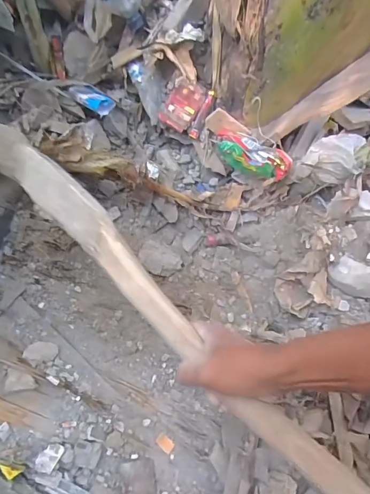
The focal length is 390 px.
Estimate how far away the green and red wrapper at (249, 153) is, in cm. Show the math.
Edges: (216, 144), (290, 169)
Real span ≈ 18.0 cm
Apparent span = sqrt((290 - 216)^2 + (169 - 144)^2) = 78 px
Depth = focal length * real span / apparent span = 390 * 18.0 / 78 = 90.0 cm
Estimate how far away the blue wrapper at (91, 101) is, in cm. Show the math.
Edges: (69, 87), (110, 111)
Real span ≈ 10.9 cm
Apparent span = sqrt((110 - 69)^2 + (111 - 87)^2) = 48 px
Depth = focal length * real span / apparent span = 390 * 10.9 / 48 = 88.6 cm
